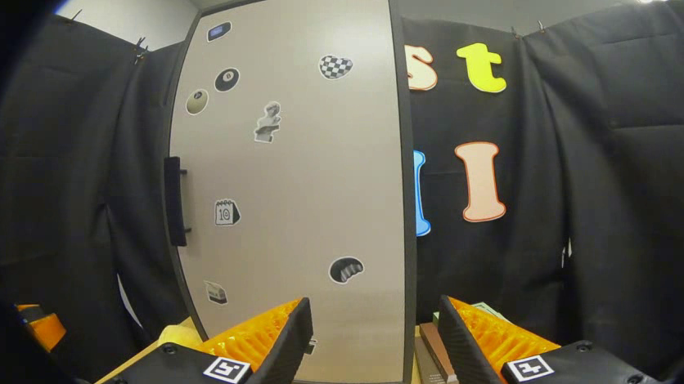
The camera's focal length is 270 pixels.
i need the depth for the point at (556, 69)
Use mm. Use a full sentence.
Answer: Relative to the camera, the point at (556, 69) sits at a depth of 642 millimetres.
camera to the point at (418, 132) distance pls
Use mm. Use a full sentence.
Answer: Relative to the camera, the point at (418, 132) sits at a depth of 995 millimetres.
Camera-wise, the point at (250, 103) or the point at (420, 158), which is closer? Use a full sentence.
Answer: Of the point at (250, 103) and the point at (420, 158), the camera is closer to the point at (250, 103).
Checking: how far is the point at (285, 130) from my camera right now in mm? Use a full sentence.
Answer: The z-distance from the camera to the point at (285, 130) is 347 millimetres.
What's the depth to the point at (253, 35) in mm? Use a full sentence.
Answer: From where the picture was taken, the point at (253, 35) is about 350 millimetres away.
